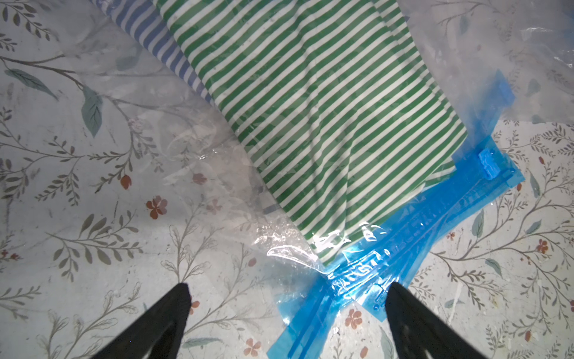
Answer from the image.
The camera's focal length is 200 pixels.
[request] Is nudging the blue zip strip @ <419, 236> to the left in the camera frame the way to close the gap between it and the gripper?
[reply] yes
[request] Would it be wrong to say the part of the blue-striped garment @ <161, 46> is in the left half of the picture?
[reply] no
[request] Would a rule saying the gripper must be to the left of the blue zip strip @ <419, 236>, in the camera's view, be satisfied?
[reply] yes
